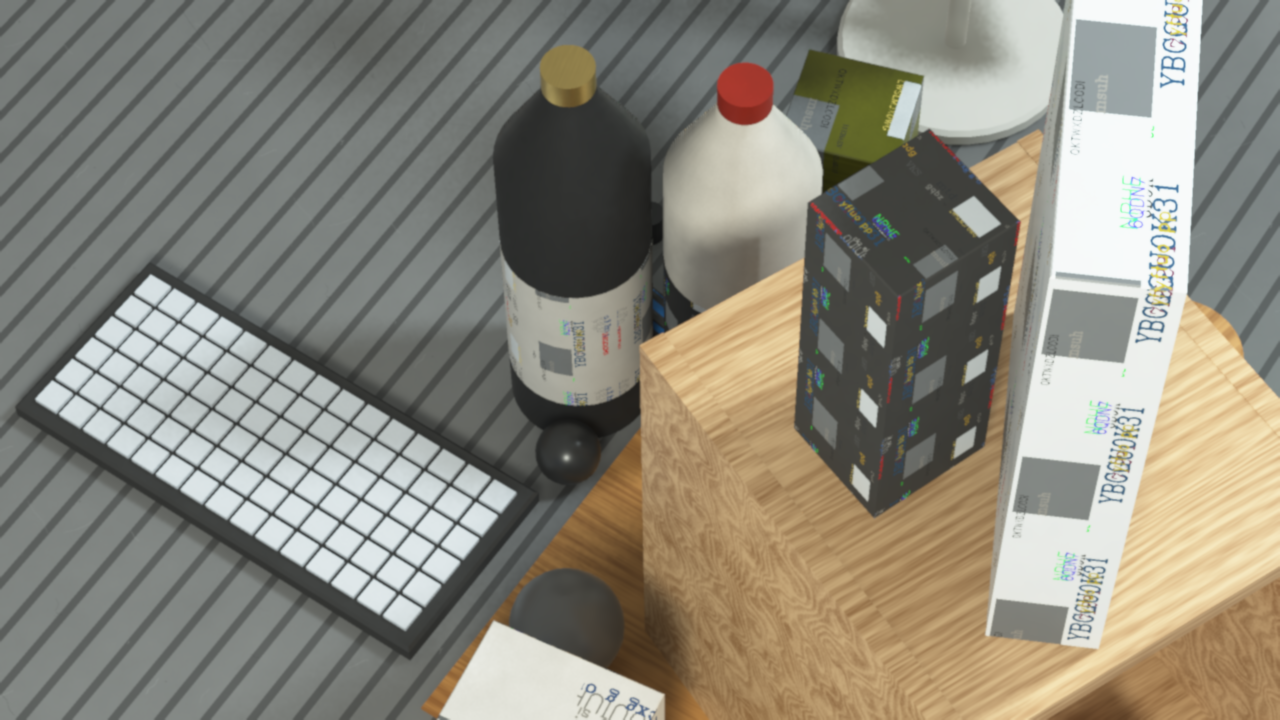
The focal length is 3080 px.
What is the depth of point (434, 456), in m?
1.863
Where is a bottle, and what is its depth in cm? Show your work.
Position in the image: (575, 248)
Edges: (500, 243), (651, 239)
Size in pixels = sqrt((651 - 500)**2 + (243 - 239)**2) = 151 px
Physical size ~ 8.5 cm
Distance = focal length * physical size / size in pixels = 3080 * 8.5 / 151 = 173.4 cm
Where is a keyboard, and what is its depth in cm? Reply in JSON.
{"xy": [279, 458], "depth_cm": 186.2}
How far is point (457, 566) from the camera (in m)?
1.821
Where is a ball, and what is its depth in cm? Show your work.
Position in the image: (571, 614)
Edges: (523, 588), (623, 631)
Size in pixels = sqrt((623 - 523)**2 + (631 - 588)**2) = 109 px
Physical size ~ 6.2 cm
Distance = focal length * physical size / size in pixels = 3080 * 6.2 / 109 = 175.2 cm
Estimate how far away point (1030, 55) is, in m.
2.025
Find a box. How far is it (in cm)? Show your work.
Position in the image: (902, 320)
Edges: (801, 317), (1003, 329)
Size in pixels = sqrt((1003 - 801)**2 + (329 - 317)**2) = 202 px
Physical size ~ 9.3 cm
Distance = focal length * physical size / size in pixels = 3080 * 9.3 / 202 = 141.8 cm
